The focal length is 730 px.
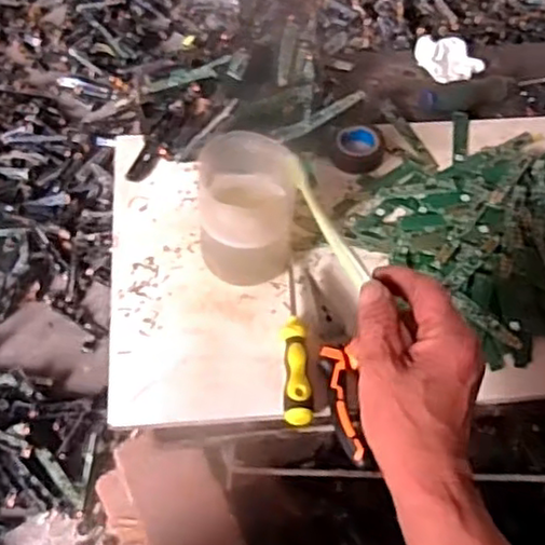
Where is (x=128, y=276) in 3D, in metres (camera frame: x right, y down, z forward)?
(-0.116, 0.003, 0.582)

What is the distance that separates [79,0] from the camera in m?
1.425

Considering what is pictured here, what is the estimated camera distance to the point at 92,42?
1.360 metres

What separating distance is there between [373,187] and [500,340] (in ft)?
0.577

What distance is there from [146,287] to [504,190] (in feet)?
1.032

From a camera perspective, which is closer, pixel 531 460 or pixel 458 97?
pixel 458 97

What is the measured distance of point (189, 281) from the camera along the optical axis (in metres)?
0.590

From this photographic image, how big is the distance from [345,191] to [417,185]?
0.064 meters

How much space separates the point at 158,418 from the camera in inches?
20.65

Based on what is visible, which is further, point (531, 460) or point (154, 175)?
point (531, 460)

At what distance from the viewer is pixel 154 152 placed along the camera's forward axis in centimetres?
65.6

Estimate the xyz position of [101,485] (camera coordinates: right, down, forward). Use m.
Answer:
(-0.210, 0.261, 0.895)

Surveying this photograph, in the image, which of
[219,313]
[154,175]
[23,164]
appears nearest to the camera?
[219,313]

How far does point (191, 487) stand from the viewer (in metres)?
0.826

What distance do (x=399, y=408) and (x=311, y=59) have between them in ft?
1.372

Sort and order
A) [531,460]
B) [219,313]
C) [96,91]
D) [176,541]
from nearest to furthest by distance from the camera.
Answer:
[219,313], [176,541], [531,460], [96,91]

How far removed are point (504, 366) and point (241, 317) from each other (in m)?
0.203

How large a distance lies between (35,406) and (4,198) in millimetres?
355

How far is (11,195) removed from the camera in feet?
3.694

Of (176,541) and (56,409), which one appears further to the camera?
(56,409)

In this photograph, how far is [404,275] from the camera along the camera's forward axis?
1.441 feet

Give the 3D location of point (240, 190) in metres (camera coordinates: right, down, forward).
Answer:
(-0.026, -0.066, 0.584)

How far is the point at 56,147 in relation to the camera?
1197mm
